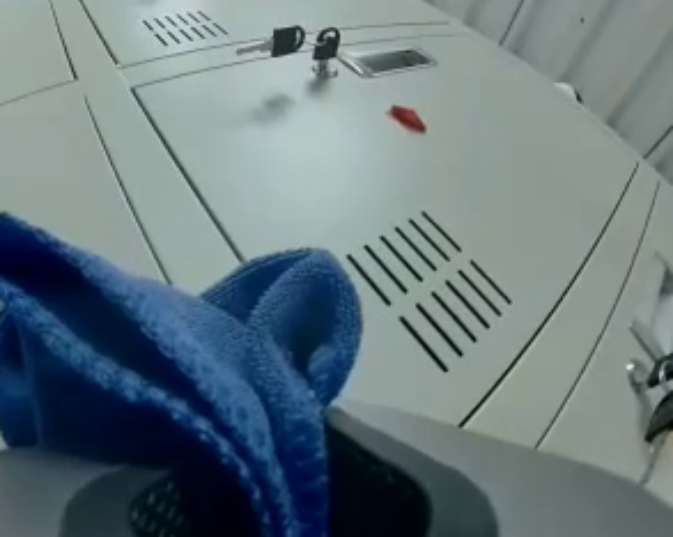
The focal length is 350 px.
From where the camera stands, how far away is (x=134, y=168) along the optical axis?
0.505 feet

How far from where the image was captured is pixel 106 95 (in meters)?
0.18

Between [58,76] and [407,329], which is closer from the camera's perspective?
[407,329]

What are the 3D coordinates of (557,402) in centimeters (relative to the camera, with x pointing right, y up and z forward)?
(10.3, -6.4, 14.9)

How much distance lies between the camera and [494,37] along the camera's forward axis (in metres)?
1.29

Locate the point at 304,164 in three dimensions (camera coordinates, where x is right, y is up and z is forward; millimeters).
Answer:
(-17, 58, 185)

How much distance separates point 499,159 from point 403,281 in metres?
0.14

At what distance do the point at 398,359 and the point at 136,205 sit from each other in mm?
136

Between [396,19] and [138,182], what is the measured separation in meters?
0.37

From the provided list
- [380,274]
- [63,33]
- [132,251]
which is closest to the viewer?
[132,251]

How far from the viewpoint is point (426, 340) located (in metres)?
0.15

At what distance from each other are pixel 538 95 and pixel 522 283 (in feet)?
0.91

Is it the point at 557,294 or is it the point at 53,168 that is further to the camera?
the point at 557,294

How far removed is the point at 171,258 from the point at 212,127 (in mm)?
92

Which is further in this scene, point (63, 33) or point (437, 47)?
point (437, 47)

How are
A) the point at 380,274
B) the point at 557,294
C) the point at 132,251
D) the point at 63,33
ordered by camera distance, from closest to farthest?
the point at 132,251 < the point at 380,274 < the point at 557,294 < the point at 63,33

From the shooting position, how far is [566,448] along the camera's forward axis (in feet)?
0.46

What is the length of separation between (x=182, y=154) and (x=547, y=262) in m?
0.22

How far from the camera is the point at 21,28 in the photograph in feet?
0.65

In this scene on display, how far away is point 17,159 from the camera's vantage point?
0.447 feet

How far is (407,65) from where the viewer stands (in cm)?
28.4

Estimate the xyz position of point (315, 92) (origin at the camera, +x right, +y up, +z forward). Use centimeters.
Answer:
(-1.3, 12.4, 22.5)

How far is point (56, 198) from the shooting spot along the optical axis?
13.4cm
